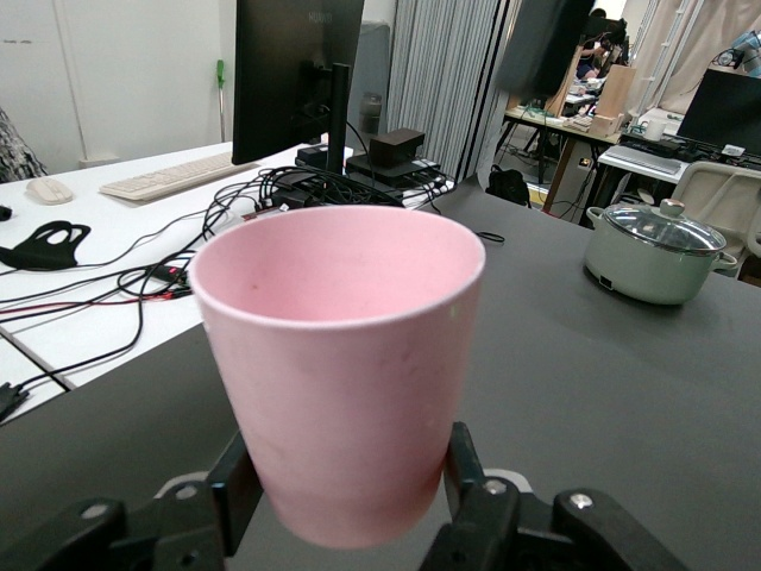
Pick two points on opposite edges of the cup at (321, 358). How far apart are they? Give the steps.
Physical size ≈ 10.0 cm
Edge pixels: (292, 531), (347, 206)
Apparent size = √((347 - 292)² + (531 - 206)²) = 330 px
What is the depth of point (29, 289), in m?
0.72
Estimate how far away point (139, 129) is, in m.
2.25
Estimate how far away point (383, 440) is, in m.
0.11
